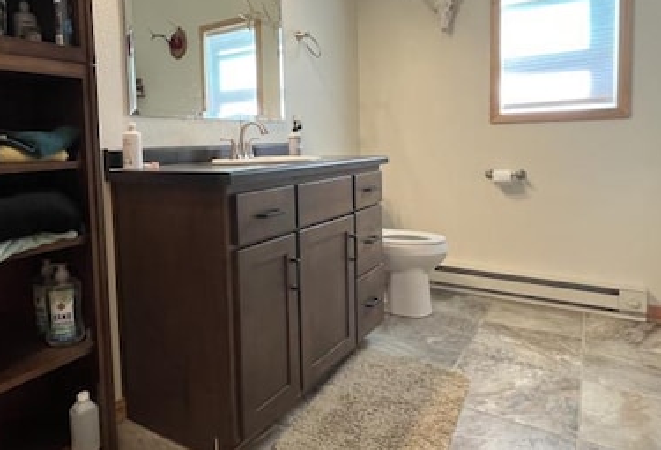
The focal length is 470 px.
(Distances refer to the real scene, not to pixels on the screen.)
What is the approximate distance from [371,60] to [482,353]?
1.83 m

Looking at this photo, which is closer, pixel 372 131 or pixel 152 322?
pixel 152 322

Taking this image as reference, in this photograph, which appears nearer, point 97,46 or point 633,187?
point 97,46

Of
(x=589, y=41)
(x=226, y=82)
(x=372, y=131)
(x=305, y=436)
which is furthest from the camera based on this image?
(x=372, y=131)

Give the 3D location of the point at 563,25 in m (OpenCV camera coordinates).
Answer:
(1.21, -1.06, 2.55)

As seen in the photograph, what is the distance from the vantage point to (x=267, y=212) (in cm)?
141

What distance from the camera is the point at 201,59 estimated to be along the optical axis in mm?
1861

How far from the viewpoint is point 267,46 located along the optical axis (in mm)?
2214

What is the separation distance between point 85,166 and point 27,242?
0.79 ft

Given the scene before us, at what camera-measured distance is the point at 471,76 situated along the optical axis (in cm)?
276

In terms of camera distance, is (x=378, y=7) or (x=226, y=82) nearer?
(x=226, y=82)

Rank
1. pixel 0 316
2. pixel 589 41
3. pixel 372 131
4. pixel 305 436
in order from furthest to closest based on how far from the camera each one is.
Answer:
1. pixel 372 131
2. pixel 589 41
3. pixel 305 436
4. pixel 0 316

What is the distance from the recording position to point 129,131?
1477 mm

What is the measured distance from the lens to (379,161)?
209 cm

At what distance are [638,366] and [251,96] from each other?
6.48 ft

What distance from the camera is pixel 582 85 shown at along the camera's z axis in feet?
8.44

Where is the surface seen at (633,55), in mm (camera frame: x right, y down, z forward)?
(1457, -837, 2416)

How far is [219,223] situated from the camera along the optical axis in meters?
1.28

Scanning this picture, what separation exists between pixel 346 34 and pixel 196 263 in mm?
2101

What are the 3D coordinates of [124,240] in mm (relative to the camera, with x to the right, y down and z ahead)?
(-666, 49, 1466)

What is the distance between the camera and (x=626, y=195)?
258 centimetres

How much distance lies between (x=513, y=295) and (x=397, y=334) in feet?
2.80

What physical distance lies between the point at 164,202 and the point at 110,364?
480 mm
